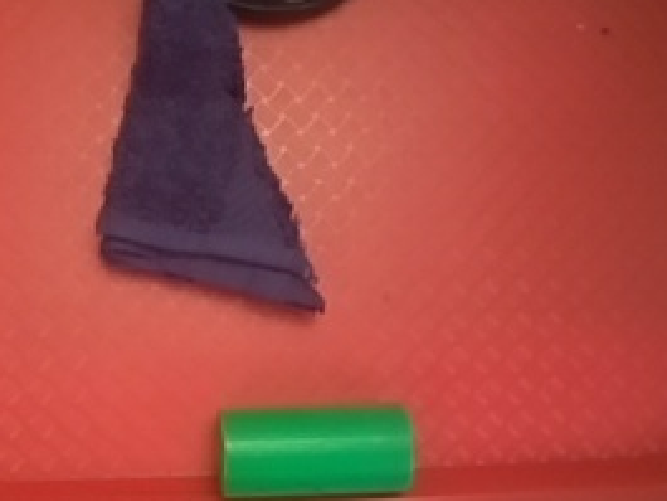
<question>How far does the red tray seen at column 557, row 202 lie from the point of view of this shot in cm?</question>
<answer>31</answer>
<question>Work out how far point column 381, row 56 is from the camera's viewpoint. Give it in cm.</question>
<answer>31</answer>
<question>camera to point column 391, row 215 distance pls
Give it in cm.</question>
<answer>30</answer>
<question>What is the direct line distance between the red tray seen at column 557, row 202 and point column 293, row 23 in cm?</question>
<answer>11</answer>
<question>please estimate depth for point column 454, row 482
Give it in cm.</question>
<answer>28</answer>
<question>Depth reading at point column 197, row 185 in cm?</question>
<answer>28</answer>
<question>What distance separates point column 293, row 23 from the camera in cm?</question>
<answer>30</answer>
